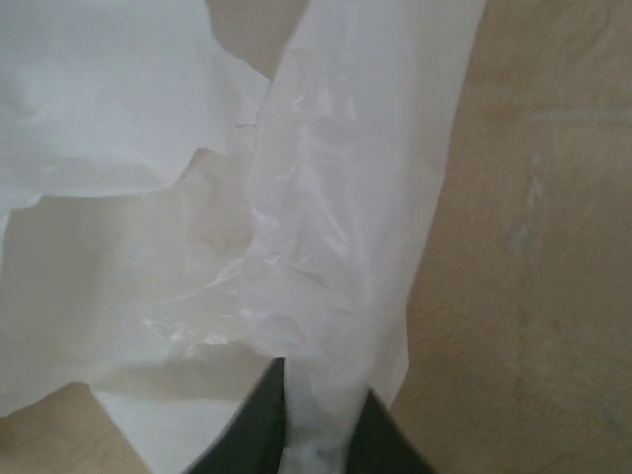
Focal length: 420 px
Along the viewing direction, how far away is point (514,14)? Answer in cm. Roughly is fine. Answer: 11 cm
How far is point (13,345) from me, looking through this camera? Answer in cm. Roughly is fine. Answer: 19 cm
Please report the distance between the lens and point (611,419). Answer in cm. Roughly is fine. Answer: 9 cm
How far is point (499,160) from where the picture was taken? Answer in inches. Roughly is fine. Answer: 4 in
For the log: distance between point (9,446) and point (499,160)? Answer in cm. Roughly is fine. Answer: 24 cm
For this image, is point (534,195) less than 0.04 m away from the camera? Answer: no
